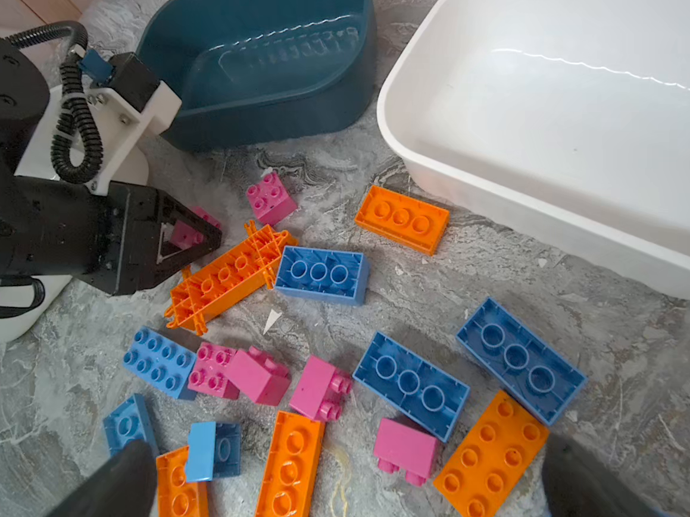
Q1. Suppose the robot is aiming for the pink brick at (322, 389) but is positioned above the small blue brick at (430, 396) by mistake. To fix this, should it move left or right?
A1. Left

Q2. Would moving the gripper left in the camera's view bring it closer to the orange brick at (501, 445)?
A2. No

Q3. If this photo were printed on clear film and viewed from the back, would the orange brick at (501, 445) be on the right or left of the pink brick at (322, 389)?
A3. Left

